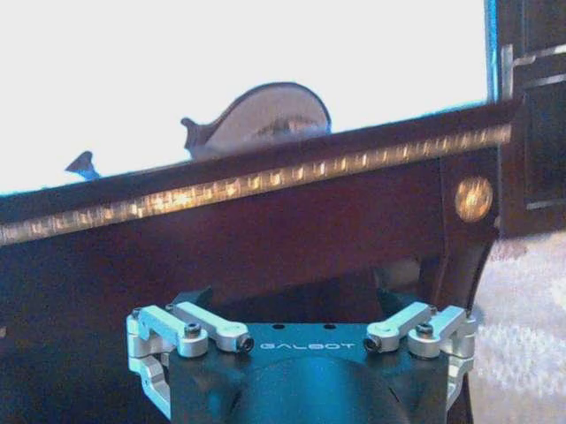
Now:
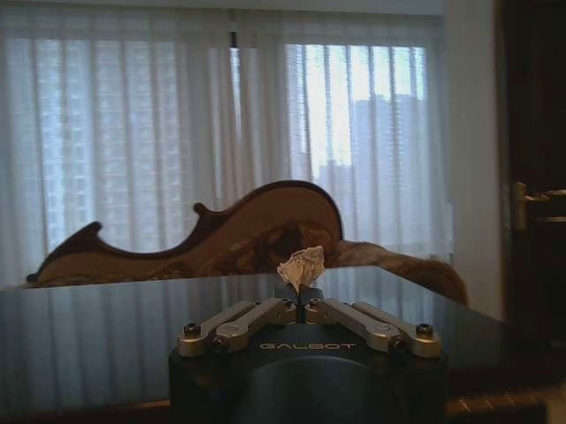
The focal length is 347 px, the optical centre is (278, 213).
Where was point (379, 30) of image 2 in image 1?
out of view
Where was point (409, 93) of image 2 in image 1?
out of view
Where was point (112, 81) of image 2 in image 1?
out of view
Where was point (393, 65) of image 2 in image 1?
out of view
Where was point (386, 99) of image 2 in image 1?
out of view
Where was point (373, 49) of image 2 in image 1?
out of view
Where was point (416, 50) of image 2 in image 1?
out of view
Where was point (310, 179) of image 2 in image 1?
[295, 82]
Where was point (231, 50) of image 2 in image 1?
out of view
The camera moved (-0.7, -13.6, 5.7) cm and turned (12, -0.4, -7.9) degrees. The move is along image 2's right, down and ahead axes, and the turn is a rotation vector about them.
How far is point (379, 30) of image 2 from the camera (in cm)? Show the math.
Same point in image 1: out of view, so can't triangulate
Depth ≈ 268.4 cm
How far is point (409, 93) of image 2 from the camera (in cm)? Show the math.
Same point in image 1: out of view, so can't triangulate
Depth ≈ 271.3 cm
